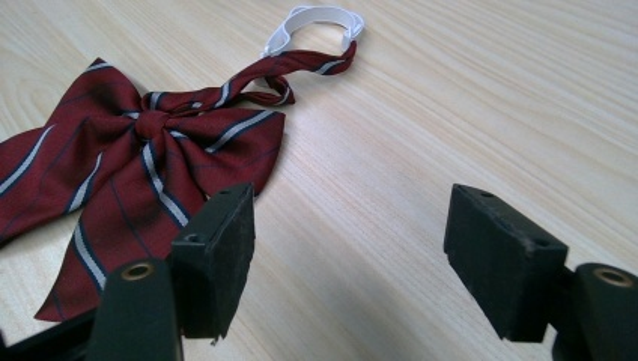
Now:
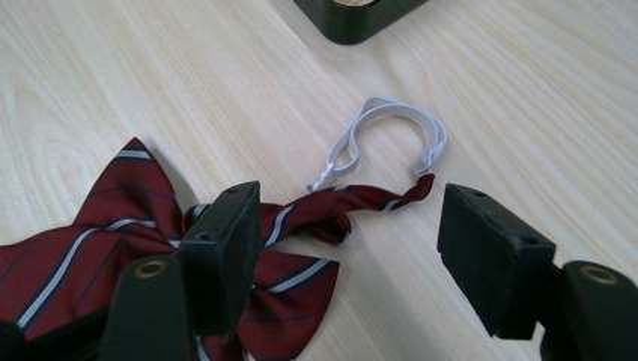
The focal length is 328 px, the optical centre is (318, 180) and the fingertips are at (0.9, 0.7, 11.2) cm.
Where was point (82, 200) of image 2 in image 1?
[50, 112]
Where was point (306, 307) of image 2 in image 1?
[257, 148]
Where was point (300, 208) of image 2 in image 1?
[242, 72]
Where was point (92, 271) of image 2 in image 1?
[58, 149]
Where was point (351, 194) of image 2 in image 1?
[288, 58]
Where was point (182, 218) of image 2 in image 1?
[141, 100]
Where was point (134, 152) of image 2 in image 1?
[98, 65]
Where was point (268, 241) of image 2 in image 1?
[218, 104]
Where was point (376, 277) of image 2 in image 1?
[323, 130]
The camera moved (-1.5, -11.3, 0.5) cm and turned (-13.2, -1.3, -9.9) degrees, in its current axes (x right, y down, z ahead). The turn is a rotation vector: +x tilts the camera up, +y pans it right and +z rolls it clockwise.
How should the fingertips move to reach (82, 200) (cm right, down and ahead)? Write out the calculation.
In image 1: (50, 112)
Lens distortion: small
With the camera's turn undone = (50, 112) rotated by (13.2, 1.3, 9.9) degrees = (61, -20)
Shift in y = -20 - 200 = -220 px
Pixels from centre = -20 - 180 = -200 px
Depth = (focal length · move down - pixels from centre · move ahead) / shift = (328 · (-11.3) - (-200) · 0.5) / (-220) = (-3706.4 - (-100)) / (-220) = -3606.4 / (-220) = 16.4 cm
Right of the camera ≈ -12.0 cm
Down from the camera ≈ 1.0 cm
Offset = (right, down, depth) - fingertips = (-12.0, 1.0, 16.4) - (0.9, 0.7, 11.2) = (-12.9, 0.3, 5.2) cm
Between the fingers? no
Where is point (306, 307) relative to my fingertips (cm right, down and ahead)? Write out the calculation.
In image 1: (257, 148)
Lens distortion: small
With the camera's turn undone = (257, 148) rotated by (13.2, 1.3, 9.9) degrees = (275, 59)
Shift in y = 59 - 307 = -248 px
Pixels from centre = 59 - 180 = -121 px
Depth = (focal length · move down - pixels from centre · move ahead) / shift = (328 · (-11.3) - (-121) · 0.5) / (-248) = (-3706.4 - (-60.5)) / (-248) = -3645.9 / (-248) = 14.7 cm
Right of the camera = (x - centre x) · depth / focal length = (306 - 318) · 14.7 / 328 = -0.5 cm
Down from the camera = (y - centre y) · depth / focal length = (307 - 180) · 14.7 / 328 = 5.7 cm
Offset = (right, down, depth) - fingertips = (-0.5, 5.7, 14.7) - (0.9, 0.7, 11.2) = (-1.4, 5.0, 3.5) cm
Between the fingers? no
